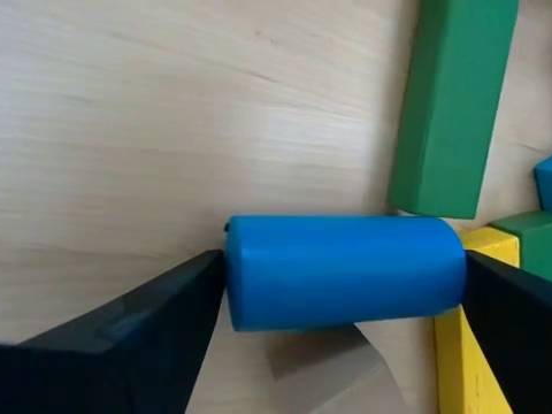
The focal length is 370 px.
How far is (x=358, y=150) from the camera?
4.38 inches

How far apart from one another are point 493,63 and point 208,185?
8.7 centimetres

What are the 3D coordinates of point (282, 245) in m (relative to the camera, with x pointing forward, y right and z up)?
(0.090, 0.002, -0.009)

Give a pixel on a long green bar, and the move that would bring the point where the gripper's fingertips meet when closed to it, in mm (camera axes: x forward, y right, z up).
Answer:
(452, 104), offset (-8, 31, 47)

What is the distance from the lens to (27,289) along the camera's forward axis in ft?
0.33

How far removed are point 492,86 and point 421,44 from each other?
0.02 meters

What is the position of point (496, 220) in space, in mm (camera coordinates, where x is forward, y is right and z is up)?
(127, 79, -5)

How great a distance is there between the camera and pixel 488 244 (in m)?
0.12

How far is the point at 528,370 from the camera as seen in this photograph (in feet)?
0.25

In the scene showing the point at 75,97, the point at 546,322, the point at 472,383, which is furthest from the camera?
the point at 472,383

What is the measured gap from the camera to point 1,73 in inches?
3.55

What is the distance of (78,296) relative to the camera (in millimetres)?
104

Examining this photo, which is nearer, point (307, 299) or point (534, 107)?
point (307, 299)

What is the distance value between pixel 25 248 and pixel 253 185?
0.197 ft

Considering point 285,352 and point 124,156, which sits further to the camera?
point 285,352

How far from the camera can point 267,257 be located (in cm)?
8.9

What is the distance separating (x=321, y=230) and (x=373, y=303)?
22 millimetres

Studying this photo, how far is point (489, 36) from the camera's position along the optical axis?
9.8cm

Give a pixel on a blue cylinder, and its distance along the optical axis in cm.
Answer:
(343, 273), 9.0 cm
